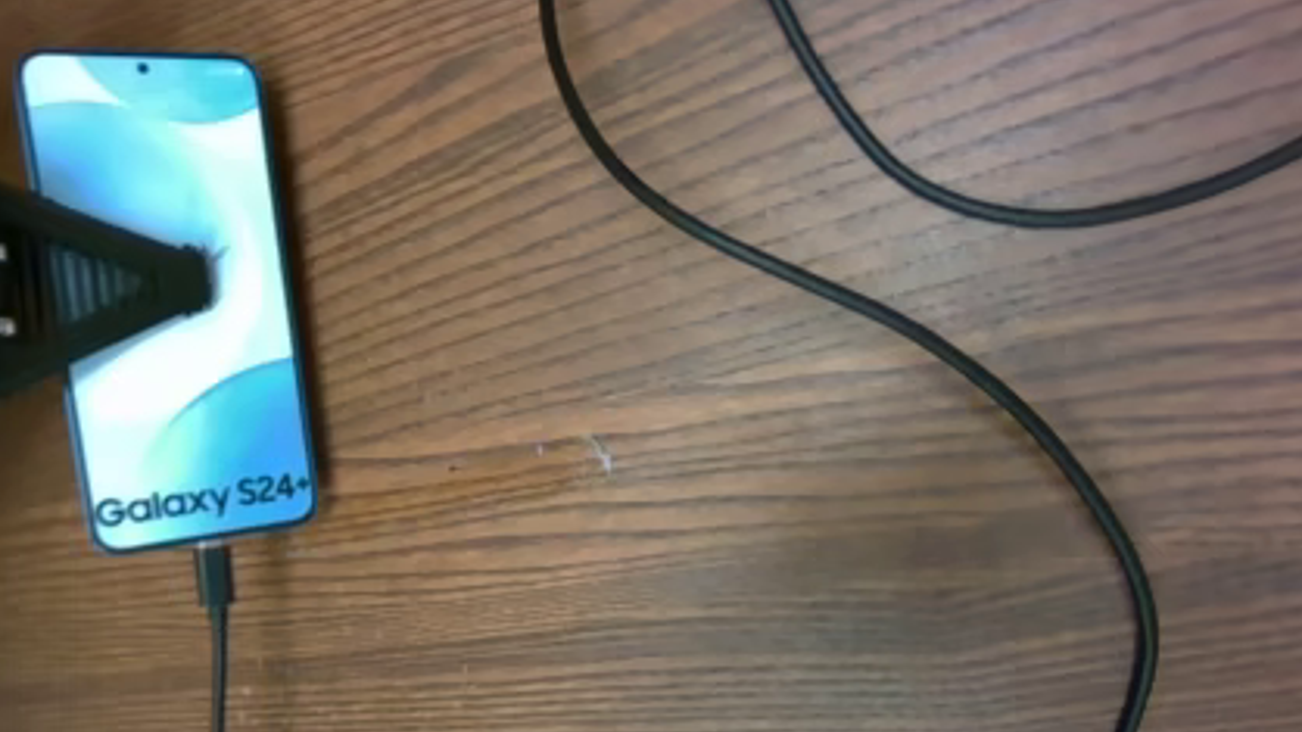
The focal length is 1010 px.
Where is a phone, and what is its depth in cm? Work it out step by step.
Location: (147, 119)
Edges: (133, 53), (212, 535)
Size in pixels = sqrt((212 - 133)^2 + (535 - 53)^2) = 488 px
True size ≈ 15.8 cm
Depth = focal length * true size / size in pixels = 1010 * 15.8 / 488 = 32.7 cm
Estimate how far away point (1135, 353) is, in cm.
27.2
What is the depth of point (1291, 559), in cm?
26.5
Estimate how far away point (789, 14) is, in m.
0.289
